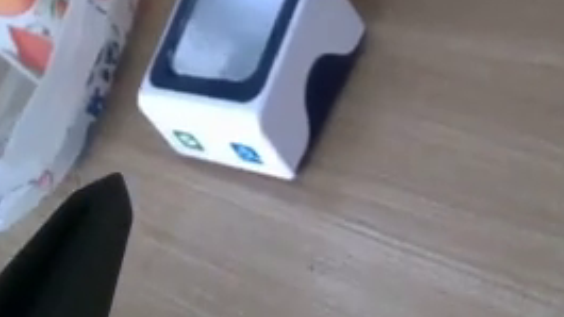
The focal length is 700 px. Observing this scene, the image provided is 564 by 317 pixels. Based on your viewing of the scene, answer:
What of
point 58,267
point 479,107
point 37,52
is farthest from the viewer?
point 37,52

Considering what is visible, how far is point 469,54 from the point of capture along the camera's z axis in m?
0.384

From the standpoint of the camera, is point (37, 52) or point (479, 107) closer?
point (479, 107)

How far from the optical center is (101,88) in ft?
1.652

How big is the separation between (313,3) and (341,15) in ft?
0.084

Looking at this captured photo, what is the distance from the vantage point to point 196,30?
402 millimetres

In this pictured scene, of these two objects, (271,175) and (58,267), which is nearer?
(58,267)

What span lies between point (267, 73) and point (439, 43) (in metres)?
0.104

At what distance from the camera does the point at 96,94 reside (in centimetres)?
49.9

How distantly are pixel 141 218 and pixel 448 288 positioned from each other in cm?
19.4

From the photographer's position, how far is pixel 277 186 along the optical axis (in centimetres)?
39.0

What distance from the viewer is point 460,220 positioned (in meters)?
0.330

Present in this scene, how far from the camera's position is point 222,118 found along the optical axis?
0.368m

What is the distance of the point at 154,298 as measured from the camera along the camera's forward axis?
1.261 feet

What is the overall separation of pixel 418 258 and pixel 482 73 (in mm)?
112

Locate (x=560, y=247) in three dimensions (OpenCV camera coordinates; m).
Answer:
(0.125, 0.040, 0.301)

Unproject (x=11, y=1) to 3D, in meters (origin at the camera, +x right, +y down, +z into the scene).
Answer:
(-0.173, -0.101, 0.480)
